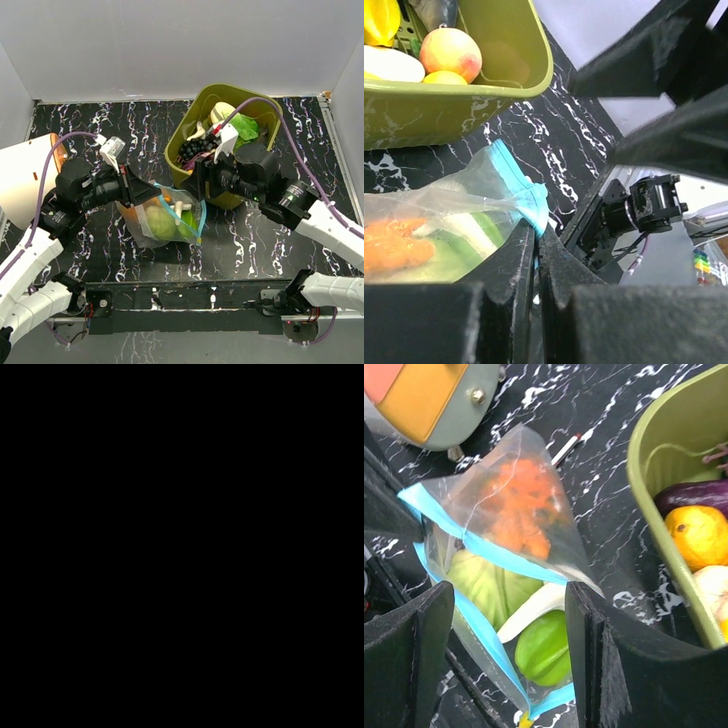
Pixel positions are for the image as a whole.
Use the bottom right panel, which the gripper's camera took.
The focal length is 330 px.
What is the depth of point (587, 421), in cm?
46.7
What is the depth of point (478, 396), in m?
0.470
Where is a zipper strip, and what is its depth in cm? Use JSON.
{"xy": [456, 534], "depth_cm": 17.9}
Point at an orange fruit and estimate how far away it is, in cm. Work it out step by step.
Pixel: (701, 534)
Opposite edges: (689, 506), (718, 566)
Apparent size = √((718 − 689)² + (566 − 506)²) = 67 px
Physical size ≈ 5.8 cm
Distance from the camera = focal length × physical size ÷ apparent size = 330 × 5.8 ÷ 67 = 28.6 cm
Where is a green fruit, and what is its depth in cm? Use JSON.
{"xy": [543, 648], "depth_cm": 26.7}
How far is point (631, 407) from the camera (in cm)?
45.0
